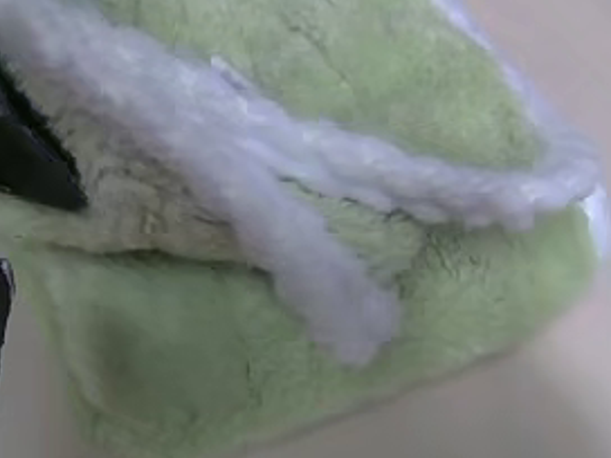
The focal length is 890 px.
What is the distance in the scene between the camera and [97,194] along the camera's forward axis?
0.130m

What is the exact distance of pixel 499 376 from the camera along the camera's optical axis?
17.6cm

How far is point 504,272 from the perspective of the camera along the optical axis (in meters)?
0.173

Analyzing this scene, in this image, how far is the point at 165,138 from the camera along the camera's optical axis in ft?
0.422

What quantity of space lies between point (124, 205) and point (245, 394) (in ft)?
0.132

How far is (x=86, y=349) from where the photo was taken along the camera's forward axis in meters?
0.148

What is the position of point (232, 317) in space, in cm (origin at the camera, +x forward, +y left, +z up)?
(15.6, 1.3, -1.6)

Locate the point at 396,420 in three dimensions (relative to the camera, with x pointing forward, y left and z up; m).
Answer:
(0.164, -0.016, -0.035)

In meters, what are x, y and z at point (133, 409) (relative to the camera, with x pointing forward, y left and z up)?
(0.146, 0.029, -0.030)

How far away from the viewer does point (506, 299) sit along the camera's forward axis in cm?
17.3

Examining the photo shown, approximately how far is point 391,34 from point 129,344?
0.284ft

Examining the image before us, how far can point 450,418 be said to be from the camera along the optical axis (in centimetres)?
16.7

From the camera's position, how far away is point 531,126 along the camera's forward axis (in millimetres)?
189

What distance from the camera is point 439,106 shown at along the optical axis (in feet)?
0.604
